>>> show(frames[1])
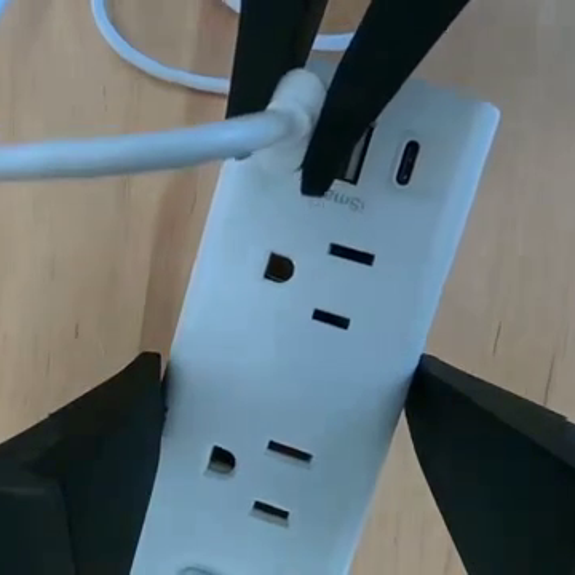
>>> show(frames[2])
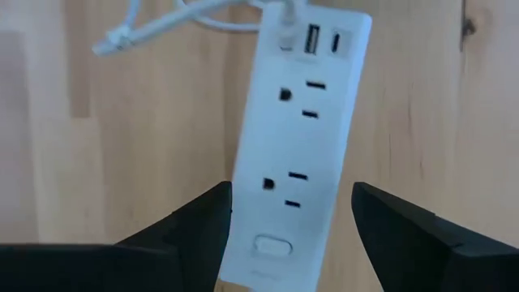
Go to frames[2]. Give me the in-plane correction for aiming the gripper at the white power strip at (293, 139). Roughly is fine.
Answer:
Right: 3 mm, then up: 21 mm.
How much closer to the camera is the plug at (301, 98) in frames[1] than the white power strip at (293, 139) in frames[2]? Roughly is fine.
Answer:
38 mm.
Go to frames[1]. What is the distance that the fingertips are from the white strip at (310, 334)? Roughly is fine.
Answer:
17 mm.
